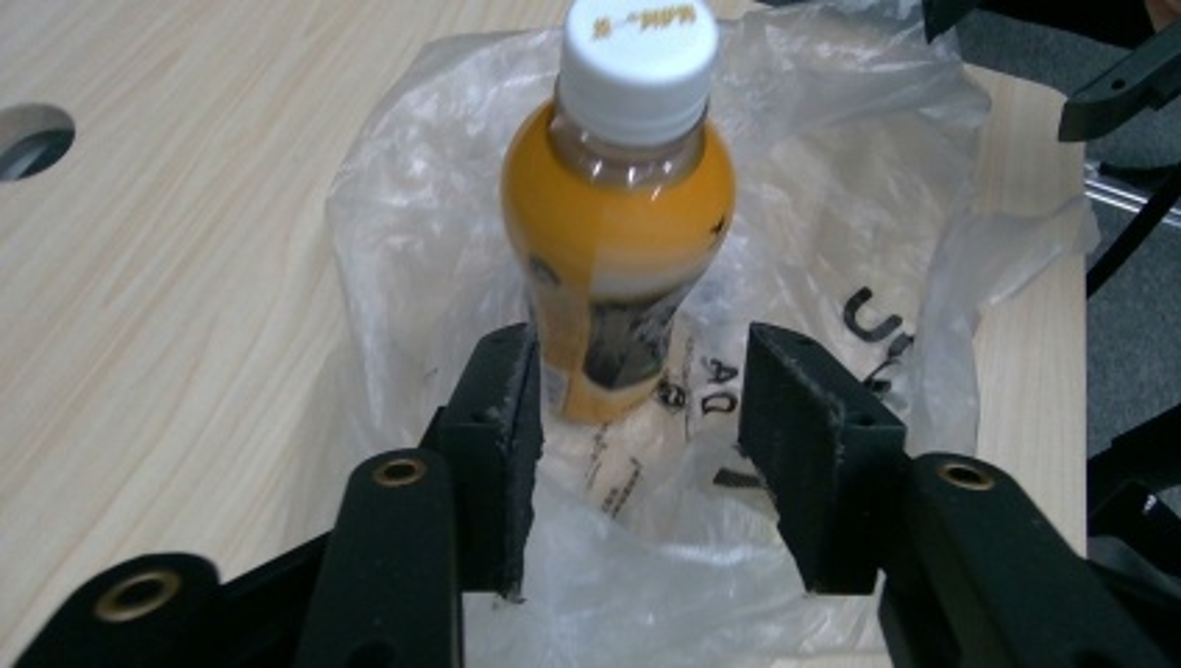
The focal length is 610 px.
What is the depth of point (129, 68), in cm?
31.8
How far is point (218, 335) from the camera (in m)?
0.26
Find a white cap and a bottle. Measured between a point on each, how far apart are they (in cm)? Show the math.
White cap: at (642, 43), depth ≈ 11.1 cm
Bottle: at (616, 176), depth ≈ 12.9 cm
Gap across the image ≈ 2.1 cm
Depth gap = 12.9 - 11.1 = 1.8 cm
Distance = sqrt(gap across the image^2 + depth gap^2) = sqrt(2.1^2 + 1.8^2) = 2.8 cm
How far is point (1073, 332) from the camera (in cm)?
28.5
